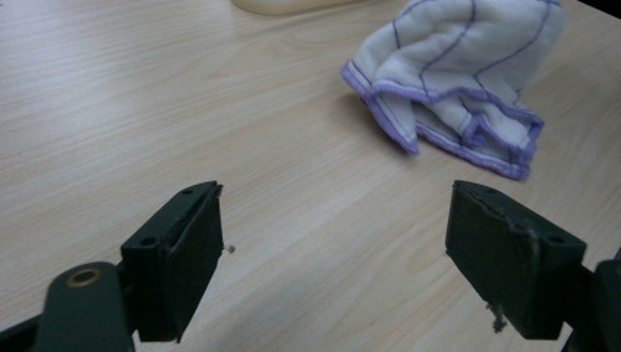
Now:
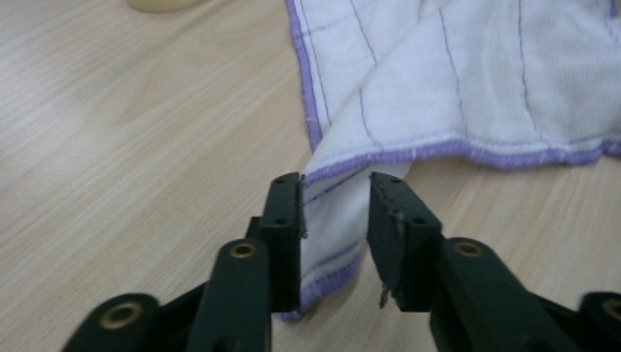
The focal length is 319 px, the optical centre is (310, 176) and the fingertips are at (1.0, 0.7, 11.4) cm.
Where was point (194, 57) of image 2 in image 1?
[273, 50]
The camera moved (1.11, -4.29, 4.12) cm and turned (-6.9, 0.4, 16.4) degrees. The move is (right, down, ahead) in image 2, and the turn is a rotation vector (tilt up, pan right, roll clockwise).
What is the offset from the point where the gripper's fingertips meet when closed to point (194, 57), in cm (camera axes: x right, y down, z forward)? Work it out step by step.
Same point in image 1: (273, 50)
Lens distortion: small
With the camera's turn undone = (273, 50) rotated by (6.9, -0.4, -16.4) degrees = (227, 21)
Shift in y = 21 - 57 = -36 px
Pixels from centre = 21 - 176 = -155 px
Depth = (focal length × move down - pixels from centre × move ahead) / shift = (319 × (-4.29) - (-155) × 4.12) / (-36) = (-1368.51 - (-638.6)) / (-36) = -729.91 / (-36) = 20.3 cm
Right of the camera = (x - centre x) × depth / focal length = (194 - 310) × 20.3 / 319 = -7.4 cm
Down from the camera = (y - centre y) × depth / focal length = (57 - 176) × 20.3 / 319 = -7.6 cm
Offset = (right, down, depth) - fingertips = (-7.4, -7.6, 20.3) - (1.0, 0.7, 11.4) = (-8.4, -8.3, 8.9) cm
Would the fingertips close on that exact spot? no
